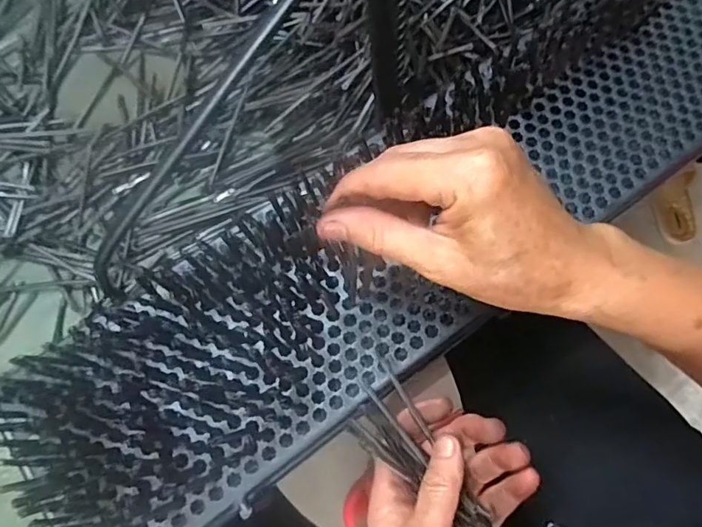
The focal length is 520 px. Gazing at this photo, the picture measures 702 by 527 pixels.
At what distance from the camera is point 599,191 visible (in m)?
0.33

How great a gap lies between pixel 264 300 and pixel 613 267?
0.20 metres

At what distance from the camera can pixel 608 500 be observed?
1.244ft

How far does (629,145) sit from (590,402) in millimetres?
211

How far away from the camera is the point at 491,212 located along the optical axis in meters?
0.21

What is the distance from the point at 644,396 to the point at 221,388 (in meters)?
0.34

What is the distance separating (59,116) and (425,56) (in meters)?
0.32

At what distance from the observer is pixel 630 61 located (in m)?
0.36

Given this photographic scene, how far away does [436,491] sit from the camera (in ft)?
0.86

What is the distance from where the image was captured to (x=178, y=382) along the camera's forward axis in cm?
31.3

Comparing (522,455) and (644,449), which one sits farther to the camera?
(644,449)

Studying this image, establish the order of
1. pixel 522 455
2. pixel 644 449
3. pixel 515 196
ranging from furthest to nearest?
pixel 644 449 > pixel 522 455 > pixel 515 196

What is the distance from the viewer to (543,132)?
34.8 centimetres

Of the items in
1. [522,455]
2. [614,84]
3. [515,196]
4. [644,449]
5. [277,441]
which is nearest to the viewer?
[515,196]

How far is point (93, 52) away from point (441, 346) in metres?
0.41

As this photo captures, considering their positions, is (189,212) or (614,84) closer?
(614,84)

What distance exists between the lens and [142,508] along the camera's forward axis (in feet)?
0.97

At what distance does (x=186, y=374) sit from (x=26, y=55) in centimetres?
36.6

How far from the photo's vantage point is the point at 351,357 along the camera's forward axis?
313 millimetres

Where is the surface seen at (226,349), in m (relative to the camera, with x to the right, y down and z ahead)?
(-0.074, 0.052, 0.319)

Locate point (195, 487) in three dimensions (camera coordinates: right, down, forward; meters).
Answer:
(-0.086, 0.126, 0.297)

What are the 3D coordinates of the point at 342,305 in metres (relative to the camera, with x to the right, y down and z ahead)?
(-0.004, 0.026, 0.323)

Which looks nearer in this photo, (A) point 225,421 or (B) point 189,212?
(A) point 225,421
